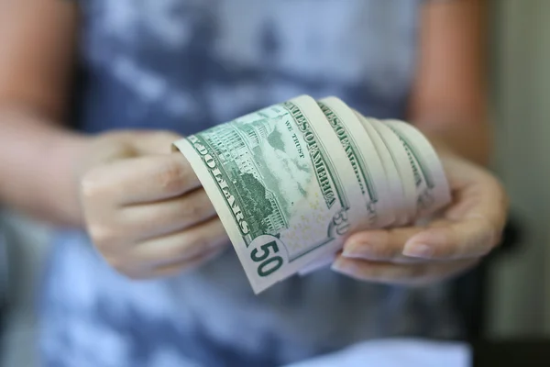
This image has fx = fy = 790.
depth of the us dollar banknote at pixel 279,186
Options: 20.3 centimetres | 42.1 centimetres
42.1 centimetres
